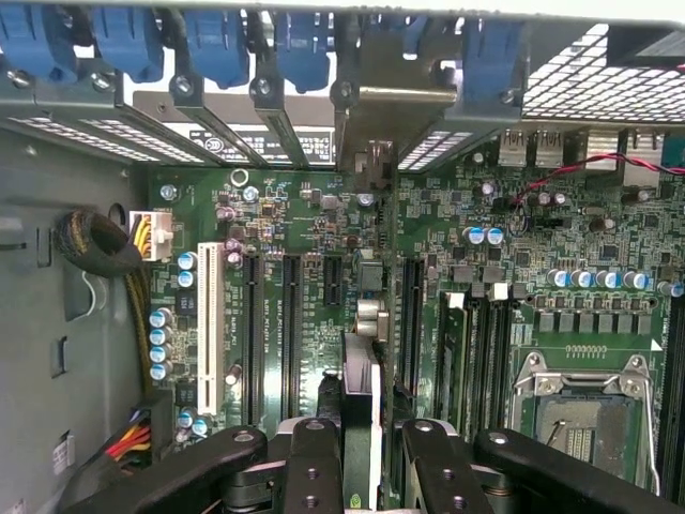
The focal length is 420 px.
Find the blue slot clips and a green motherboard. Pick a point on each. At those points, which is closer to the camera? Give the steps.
Blue slot clips: at (215, 48), depth ≈ 9.1 cm
Green motherboard: at (557, 229), depth ≈ 21.7 cm
Compare the depths: 9.1 < 21.7
Closer: blue slot clips
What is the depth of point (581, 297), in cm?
22.0
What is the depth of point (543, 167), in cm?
20.0
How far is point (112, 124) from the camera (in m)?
0.125
